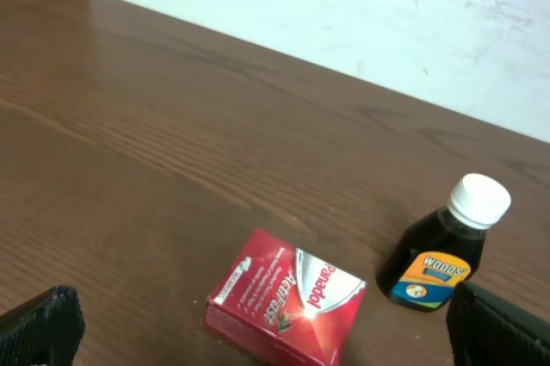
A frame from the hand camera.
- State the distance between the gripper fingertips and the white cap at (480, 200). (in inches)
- 7.6 in from the fingertips.
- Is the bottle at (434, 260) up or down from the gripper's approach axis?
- Move the gripper down.
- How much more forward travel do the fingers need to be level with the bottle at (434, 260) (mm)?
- 135 mm in the pointing direction.
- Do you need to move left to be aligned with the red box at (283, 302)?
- No
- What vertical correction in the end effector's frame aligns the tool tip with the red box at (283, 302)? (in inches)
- Go 4.3 in down.
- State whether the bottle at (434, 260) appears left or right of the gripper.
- Right, I think.
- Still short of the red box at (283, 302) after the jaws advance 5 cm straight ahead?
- Yes
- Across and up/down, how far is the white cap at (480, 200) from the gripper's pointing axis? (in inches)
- Go 5.3 in right and 1.9 in down.
